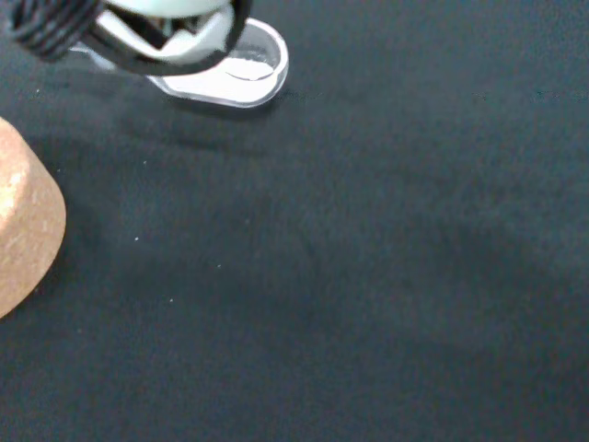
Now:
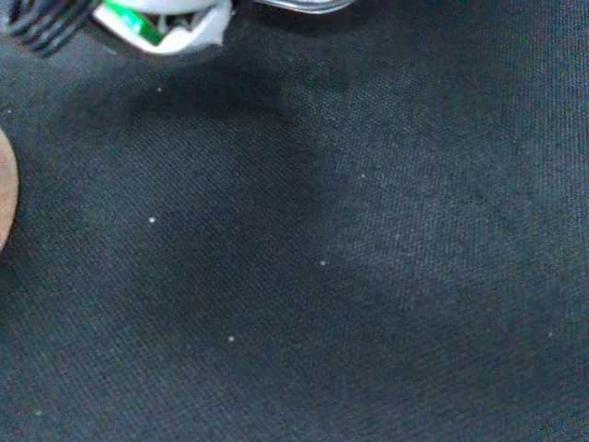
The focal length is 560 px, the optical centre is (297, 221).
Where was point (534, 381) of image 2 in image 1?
[305, 325]
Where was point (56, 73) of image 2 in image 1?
[86, 146]
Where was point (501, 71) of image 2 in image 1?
[333, 162]
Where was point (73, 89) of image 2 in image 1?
[95, 158]
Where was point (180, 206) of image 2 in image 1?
[151, 232]
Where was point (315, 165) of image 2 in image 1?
[224, 212]
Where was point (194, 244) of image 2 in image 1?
[157, 253]
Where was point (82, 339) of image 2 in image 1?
[99, 298]
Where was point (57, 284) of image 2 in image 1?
[86, 271]
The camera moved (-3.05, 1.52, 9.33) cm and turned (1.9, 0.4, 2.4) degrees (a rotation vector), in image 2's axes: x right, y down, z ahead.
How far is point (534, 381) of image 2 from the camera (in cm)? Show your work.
In image 1: (305, 325)
Lens distortion: small
Without the rotation = (305, 325) rotated by (-1.9, -0.4, -2.4) degrees = (306, 344)
Parallax in x = 306 - 534 = -228 px
Pixels from centre = 306 - 297 = 9 px
Depth = (focal length · move right - pixels from centre · move ahead) / parallax = (560 · (-3.05) - 9 · 9.33) / (-228) = (-1708 - 83.97) / (-228) = -1791.97 / (-228) = 7.9 cm
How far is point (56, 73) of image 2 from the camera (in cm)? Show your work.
In image 1: (86, 146)
Lens distortion: small
Without the rotation = (86, 146) rotated by (-1.9, -0.4, -2.4) degrees = (80, 174)
Parallax in y = 174 - 73 = 101 px
Pixels from centre = 174 - 221 = -47 px
Depth = (focal length · move down - pixels from centre · move ahead) / parallax = (560 · 1.52 - (-47) · 9.33) / 101 = (851.2 - (-438.51)) / 101 = 1289.71 / 101 = 12.8 cm
